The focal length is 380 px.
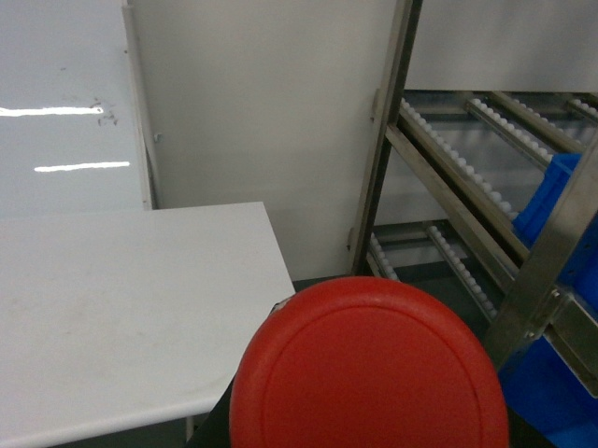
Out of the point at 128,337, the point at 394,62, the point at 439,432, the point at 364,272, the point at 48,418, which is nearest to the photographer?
the point at 439,432

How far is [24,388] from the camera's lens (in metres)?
0.484

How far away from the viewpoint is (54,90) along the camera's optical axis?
0.760 m

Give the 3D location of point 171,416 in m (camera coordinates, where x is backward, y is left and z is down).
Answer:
(-0.475, 0.173, 0.231)

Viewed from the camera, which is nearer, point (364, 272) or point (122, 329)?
point (122, 329)

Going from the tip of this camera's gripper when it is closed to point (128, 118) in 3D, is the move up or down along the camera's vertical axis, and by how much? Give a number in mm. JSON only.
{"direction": "up", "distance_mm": 274}

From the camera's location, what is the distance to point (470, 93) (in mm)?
1294

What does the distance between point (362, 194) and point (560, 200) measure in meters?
0.744

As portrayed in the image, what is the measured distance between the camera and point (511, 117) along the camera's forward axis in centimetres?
120.5

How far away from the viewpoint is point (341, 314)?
7.0 centimetres

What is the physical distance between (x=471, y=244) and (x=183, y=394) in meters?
0.613

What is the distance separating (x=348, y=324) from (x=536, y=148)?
1.199 metres

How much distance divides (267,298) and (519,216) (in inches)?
19.91

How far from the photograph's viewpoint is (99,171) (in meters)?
0.811

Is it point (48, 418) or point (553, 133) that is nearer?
point (48, 418)

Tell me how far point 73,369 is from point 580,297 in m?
0.713

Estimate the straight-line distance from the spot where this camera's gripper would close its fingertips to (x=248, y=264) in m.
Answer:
0.625

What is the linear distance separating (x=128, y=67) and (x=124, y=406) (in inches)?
26.30

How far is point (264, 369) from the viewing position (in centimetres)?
6.7

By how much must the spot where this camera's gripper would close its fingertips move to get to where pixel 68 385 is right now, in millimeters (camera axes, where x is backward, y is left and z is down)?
(-391, 323, 176)

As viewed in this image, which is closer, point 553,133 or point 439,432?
point 439,432

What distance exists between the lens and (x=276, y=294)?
2.152 feet

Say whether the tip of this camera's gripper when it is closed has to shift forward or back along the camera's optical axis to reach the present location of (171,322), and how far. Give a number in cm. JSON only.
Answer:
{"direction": "forward", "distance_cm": 48.7}

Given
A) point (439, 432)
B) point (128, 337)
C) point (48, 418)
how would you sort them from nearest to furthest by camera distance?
point (439, 432) < point (48, 418) < point (128, 337)

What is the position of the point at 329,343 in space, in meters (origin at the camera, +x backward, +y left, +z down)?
(-0.069, -0.004, 0.020)

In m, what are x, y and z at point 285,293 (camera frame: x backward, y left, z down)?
(-0.663, 0.040, 0.104)

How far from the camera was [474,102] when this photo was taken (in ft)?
4.121
